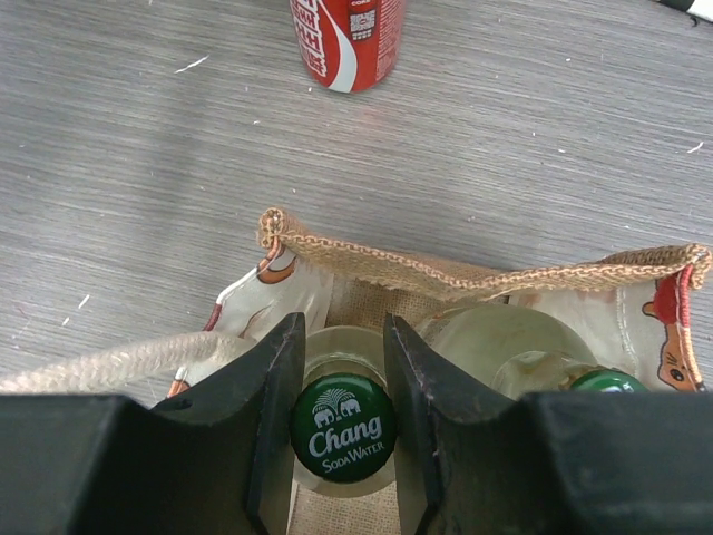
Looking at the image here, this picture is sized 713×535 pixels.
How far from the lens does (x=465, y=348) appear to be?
16.9 cm

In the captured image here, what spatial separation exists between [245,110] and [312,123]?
0.046m

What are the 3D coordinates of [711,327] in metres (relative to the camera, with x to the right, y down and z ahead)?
(0.230, 0.035, 0.276)

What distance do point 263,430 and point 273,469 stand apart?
0.013 meters

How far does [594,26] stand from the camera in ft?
0.966

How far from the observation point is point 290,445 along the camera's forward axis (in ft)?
0.354

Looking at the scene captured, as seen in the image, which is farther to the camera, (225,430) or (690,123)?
(690,123)

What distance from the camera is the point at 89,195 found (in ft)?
0.949

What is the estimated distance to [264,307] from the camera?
14.5 centimetres

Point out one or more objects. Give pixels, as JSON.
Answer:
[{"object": "bag", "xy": [446, 273]}]

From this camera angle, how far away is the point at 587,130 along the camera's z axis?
288mm

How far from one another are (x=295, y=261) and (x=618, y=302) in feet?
0.368

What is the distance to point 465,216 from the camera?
0.284 metres

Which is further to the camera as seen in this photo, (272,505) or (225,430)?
(272,505)

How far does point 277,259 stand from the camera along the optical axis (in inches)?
5.26

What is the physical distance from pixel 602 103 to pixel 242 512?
12.78 inches

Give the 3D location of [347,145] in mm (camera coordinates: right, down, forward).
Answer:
(-2, -84, 290)

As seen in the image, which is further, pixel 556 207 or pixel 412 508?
pixel 556 207
